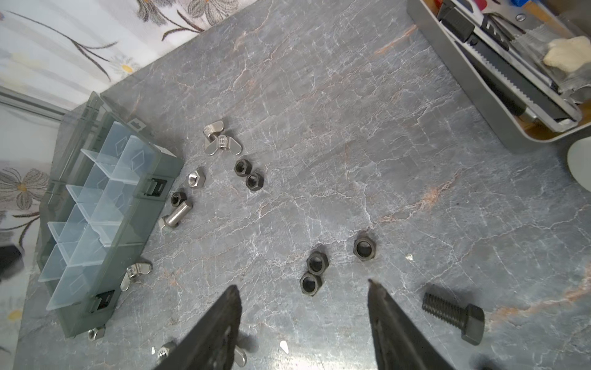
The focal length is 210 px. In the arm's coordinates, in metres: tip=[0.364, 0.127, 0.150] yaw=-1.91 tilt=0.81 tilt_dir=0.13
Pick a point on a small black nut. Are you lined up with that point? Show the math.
Small black nut: at (317, 262)
Going straight down, the gripper lands at: (358, 260)
Gap right in the image ≈ -0.043 m
Gap up in the image ≈ -0.004 m
Image right, in the arm's axes = (cos(yaw), sin(yaw)) = (cos(-1.91), sin(-1.91)) = (-0.333, -0.943)
Image up, in the arm's axes = (-sin(yaw), cos(yaw)) = (0.943, -0.333)
Move = gap right × image right + gap up × image up = -0.043 × (-0.333, -0.943) + (-0.004) × (0.943, -0.333) = (0.011, 0.042) m
New position = tip + move = (0.364, 0.127) + (0.011, 0.042) = (0.375, 0.169) m
Distance to move = √(0.011² + 0.042²) = 0.043 m
Lined up (within 0.02 m)? 0.043 ≥ 0.02, so no
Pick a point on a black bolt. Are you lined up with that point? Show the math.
Black bolt: at (466, 319)
Going straight down, the gripper lands at: (358, 260)
Gap right in the image ≈ 0.083 m
Gap up in the image ≈ -0.035 m
Image right, in the arm's axes = (cos(yaw), sin(yaw)) = (cos(-1.91), sin(-1.91)) = (-0.333, -0.943)
Image up, in the arm's axes = (-sin(yaw), cos(yaw)) = (0.943, -0.333)
Move = gap right × image right + gap up × image up = 0.083 × (-0.333, -0.943) + (-0.035) × (0.943, -0.333) = (-0.061, -0.067) m
New position = tip + move = (0.364, 0.127) + (-0.061, -0.067) = (0.303, 0.060) m
Distance to move = √((-0.061)² + (-0.067)²) = 0.091 m
Lined up (within 0.02 m)? 0.091 ≥ 0.02, so no
